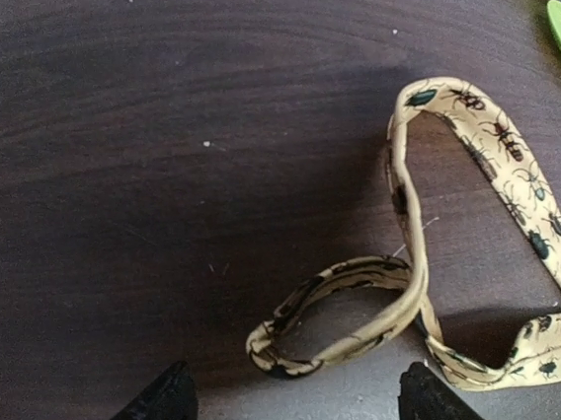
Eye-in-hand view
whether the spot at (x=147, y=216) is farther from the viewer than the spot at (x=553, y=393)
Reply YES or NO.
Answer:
NO
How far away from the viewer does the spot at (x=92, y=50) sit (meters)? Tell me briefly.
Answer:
Roughly 0.149 metres from the viewpoint.
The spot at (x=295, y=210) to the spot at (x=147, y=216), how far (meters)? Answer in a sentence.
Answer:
That's roughly 0.067 metres.
